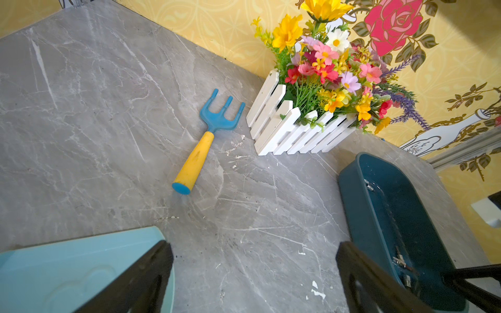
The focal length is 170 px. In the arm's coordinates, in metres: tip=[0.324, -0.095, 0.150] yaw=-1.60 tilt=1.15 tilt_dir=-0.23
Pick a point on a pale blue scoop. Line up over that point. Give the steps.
Pale blue scoop: at (68, 265)
Where the gripper would land: (201, 272)
Error right in the image ≈ -0.123 m
Error up in the image ≈ 0.002 m
Image right, in the arm's axes = (cos(yaw), sin(yaw)) = (cos(-1.60), sin(-1.60)) = (-0.029, -1.000)
Image up, in the arm's axes = (-sin(yaw), cos(yaw)) = (1.000, -0.029)
Move = error right * image right + error up * image up = -0.123 * (-0.029, -1.000) + 0.002 * (1.000, -0.029) = (0.006, 0.123) m
Goal = tip + move = (0.324, -0.095) + (0.006, 0.123) = (0.330, 0.028) m
Length of the move = sqrt(0.006^2 + 0.123^2) = 0.123 m
Already lined up (within 0.02 m)? 0.123 >= 0.02, so no
